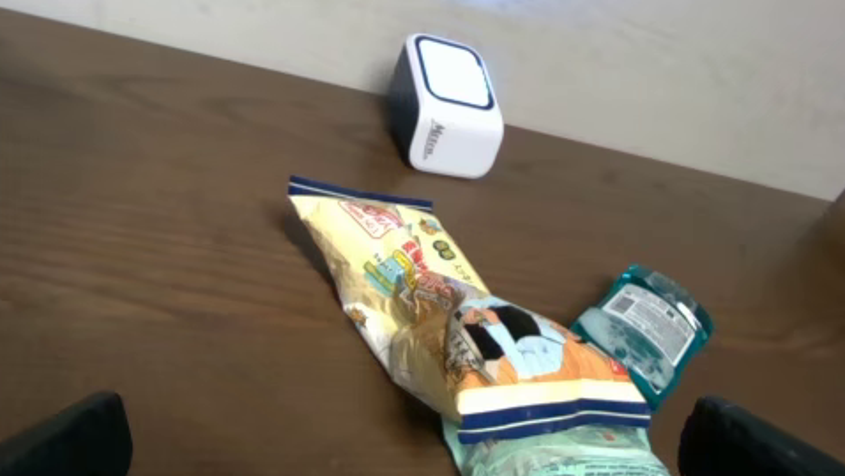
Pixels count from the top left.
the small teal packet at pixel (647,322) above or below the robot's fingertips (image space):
above
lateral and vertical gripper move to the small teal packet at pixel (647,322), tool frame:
right 16.4 cm, down 15.4 cm
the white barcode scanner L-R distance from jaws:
right 3.7 cm
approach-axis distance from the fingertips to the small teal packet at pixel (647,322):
24.3 cm
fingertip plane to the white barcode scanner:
40.7 cm
